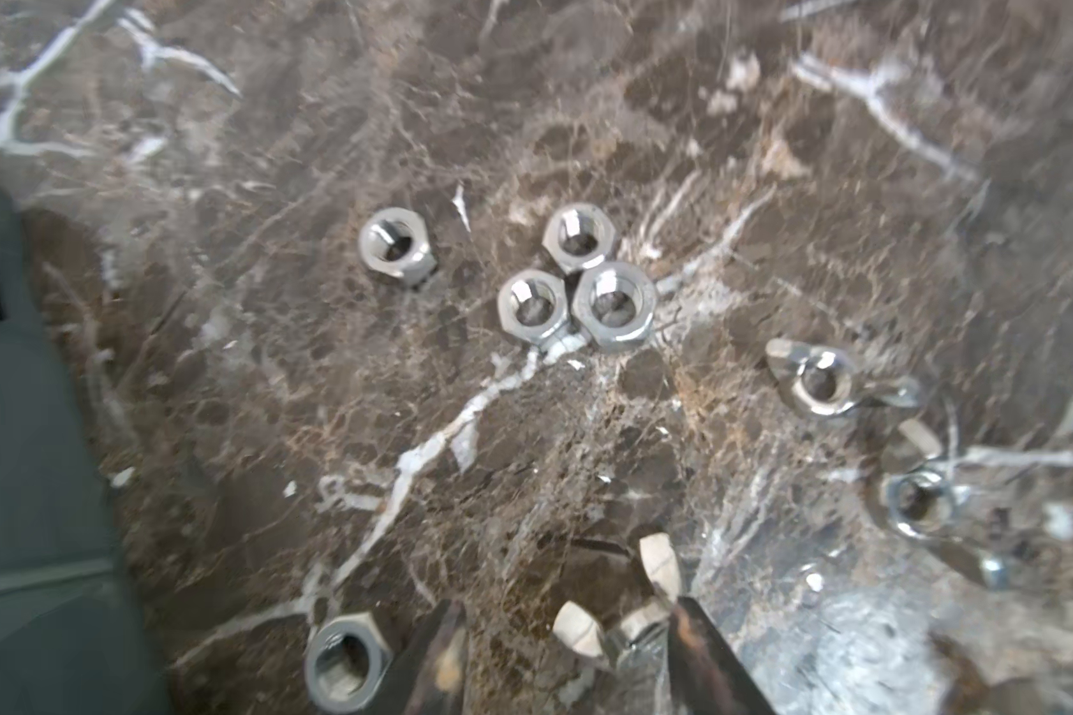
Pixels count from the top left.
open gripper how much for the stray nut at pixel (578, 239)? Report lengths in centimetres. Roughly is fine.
2 centimetres.
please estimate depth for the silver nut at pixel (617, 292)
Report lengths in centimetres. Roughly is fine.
14 centimetres.
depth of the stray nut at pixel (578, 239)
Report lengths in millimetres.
143 millimetres.
